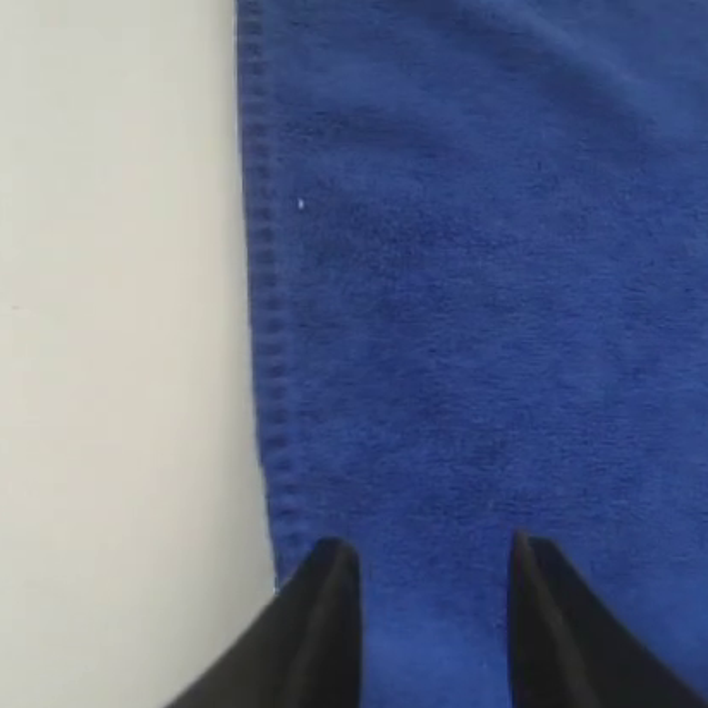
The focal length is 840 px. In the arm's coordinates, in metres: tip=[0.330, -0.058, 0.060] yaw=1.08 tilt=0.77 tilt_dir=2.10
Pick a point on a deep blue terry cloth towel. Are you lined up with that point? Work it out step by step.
Deep blue terry cloth towel: at (614, 270)
Going straight down, the gripper lands at: (318, 603)
Offset right in the picture ≈ 0.077 m
Offset up in the picture ≈ 0.082 m
Picture right, in the arm's axes = (cos(yaw), sin(yaw)) = (cos(1.08), sin(1.08)) = (0.471, 0.882)
Picture up, in the arm's axes = (-sin(yaw), cos(yaw)) = (-0.882, 0.471)
Move = offset right × picture right + offset up × picture up = 0.077 × (0.471, 0.882) + 0.082 × (-0.882, 0.471) = (-0.036, 0.107) m
New position = tip + move = (0.330, -0.058) + (-0.036, 0.107) = (0.294, 0.049) m
Distance to move = √((-0.036)² + 0.107²) = 0.113 m
Lined up (within 0.02 m)? 0.113 ≥ 0.02, so no
